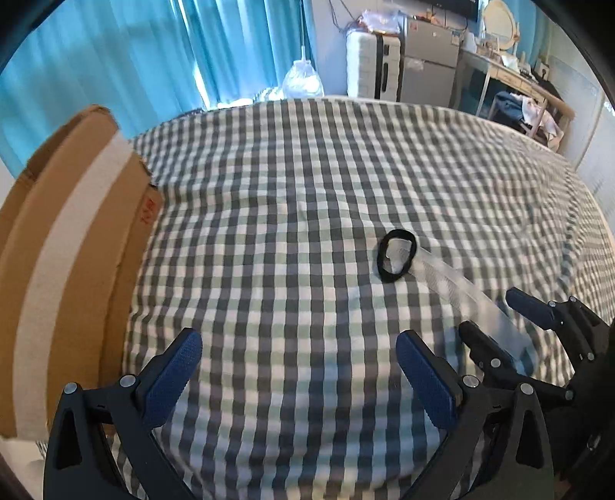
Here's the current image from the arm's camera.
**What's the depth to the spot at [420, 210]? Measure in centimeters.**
Seen from the camera, the spot at [420, 210] lies at a depth of 19.7 cm.

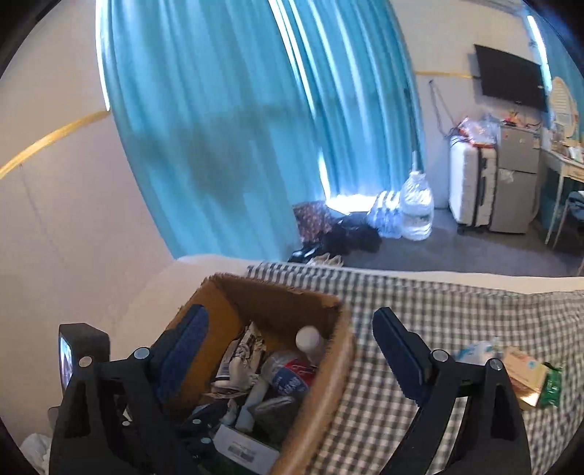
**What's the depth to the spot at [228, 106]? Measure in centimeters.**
Seen from the camera, the spot at [228, 106] lies at a depth of 87.8 cm.

